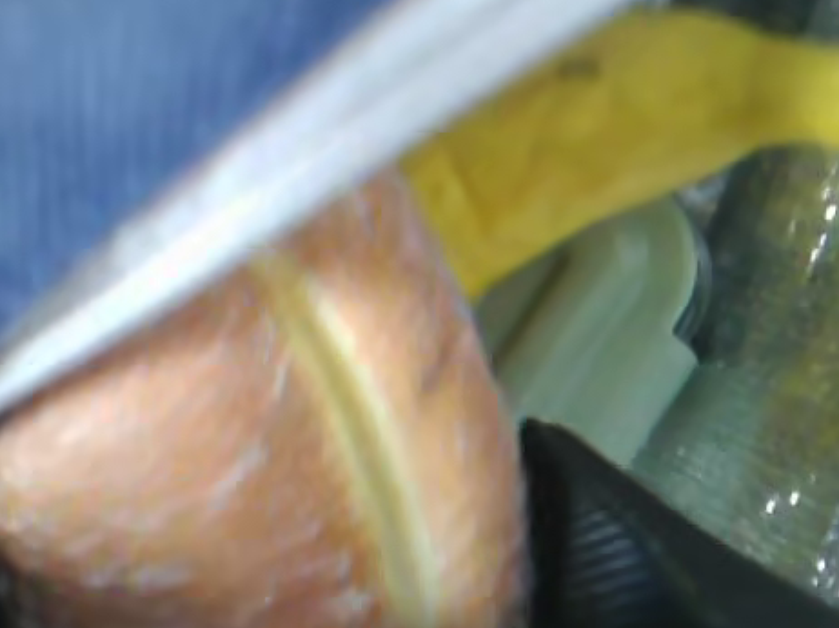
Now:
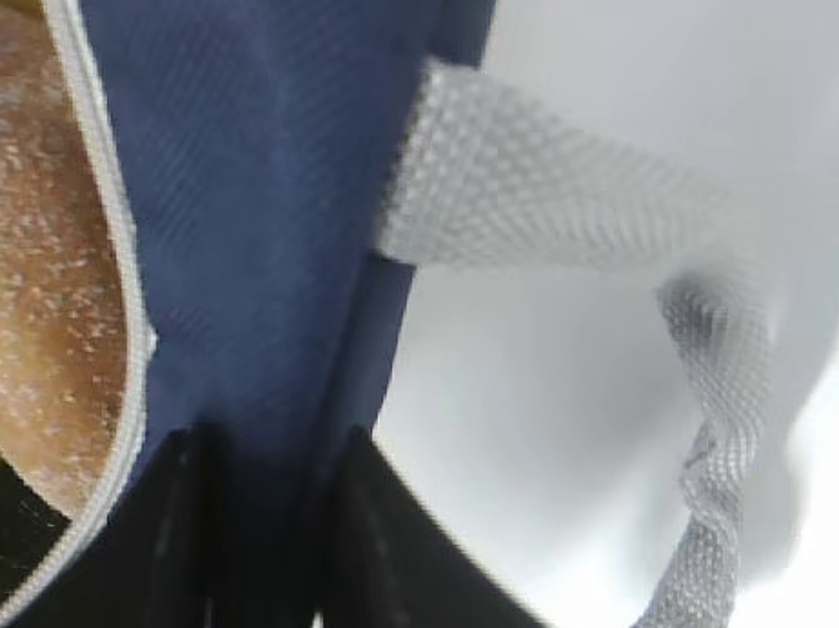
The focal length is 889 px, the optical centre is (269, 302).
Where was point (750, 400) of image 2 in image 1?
out of view
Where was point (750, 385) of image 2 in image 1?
out of view
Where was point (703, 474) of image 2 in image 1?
out of view
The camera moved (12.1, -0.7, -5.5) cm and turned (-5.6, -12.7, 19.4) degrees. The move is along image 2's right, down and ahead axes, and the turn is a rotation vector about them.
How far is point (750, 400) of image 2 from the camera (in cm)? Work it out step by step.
Match in image 1: out of view, so can't triangulate
Depth by eye: about 18.8 cm
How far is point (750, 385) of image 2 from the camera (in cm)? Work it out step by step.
Match in image 1: out of view, so can't triangulate
Depth by eye: about 18.8 cm
